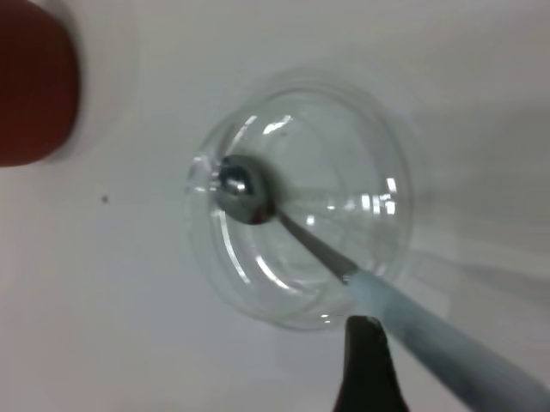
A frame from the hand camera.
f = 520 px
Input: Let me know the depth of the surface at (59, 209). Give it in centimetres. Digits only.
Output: 32
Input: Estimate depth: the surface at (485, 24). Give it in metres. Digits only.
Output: 0.15
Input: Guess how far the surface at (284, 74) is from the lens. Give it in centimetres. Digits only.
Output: 20
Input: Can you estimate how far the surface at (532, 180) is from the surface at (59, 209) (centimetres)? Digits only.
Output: 26
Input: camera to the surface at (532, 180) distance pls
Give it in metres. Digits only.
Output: 0.15
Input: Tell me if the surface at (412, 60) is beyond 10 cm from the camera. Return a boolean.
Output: true
